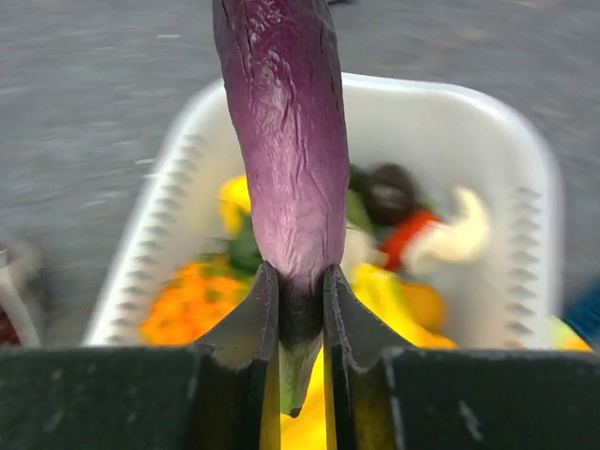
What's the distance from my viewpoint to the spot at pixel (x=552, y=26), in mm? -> 484 millimetres
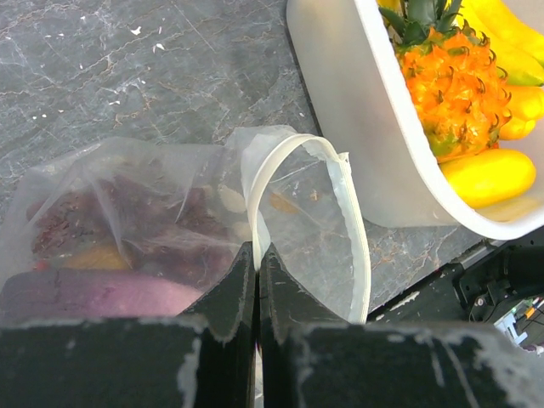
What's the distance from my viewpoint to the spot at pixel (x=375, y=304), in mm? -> 396 millimetres
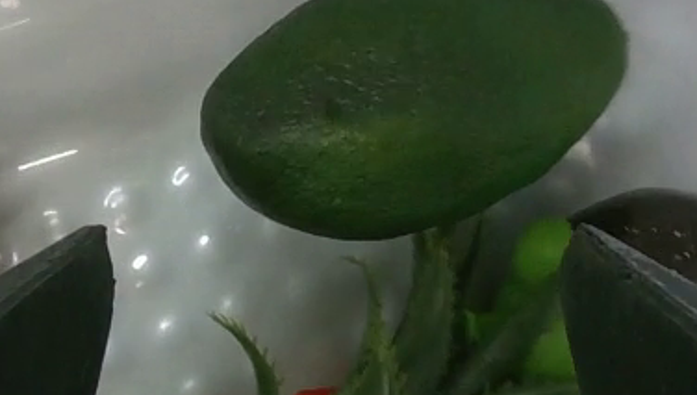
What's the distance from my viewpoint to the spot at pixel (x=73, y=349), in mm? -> 128 millimetres
